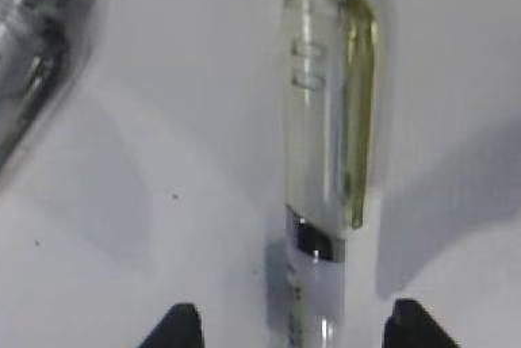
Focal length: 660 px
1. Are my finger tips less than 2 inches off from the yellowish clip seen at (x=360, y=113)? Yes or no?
yes
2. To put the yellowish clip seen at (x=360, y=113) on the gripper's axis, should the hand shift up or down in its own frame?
up
